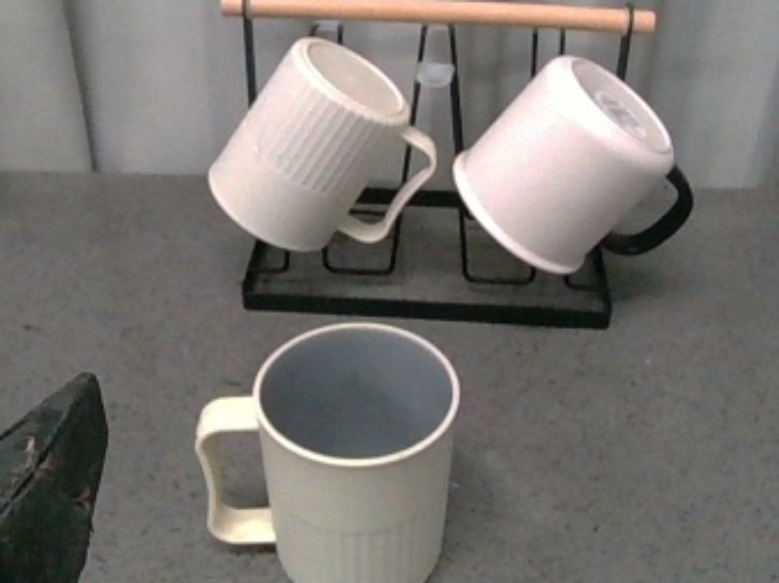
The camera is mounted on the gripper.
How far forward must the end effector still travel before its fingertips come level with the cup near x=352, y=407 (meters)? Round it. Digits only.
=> 0.25
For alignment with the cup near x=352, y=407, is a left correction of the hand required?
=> yes
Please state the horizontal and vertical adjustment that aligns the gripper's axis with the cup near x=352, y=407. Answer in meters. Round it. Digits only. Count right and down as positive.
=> -0.03, 0.23
